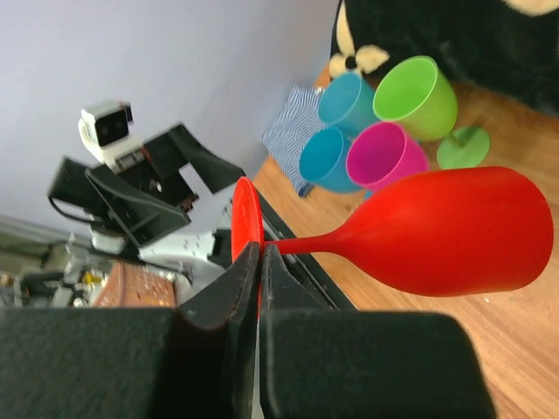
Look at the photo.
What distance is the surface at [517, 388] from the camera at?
35.8 centimetres
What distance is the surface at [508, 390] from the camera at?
36.3 centimetres
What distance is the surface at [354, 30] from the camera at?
53.2 centimetres
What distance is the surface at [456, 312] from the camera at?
42.9 centimetres
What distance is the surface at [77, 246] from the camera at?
83.4 centimetres
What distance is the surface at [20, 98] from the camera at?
67.7 centimetres
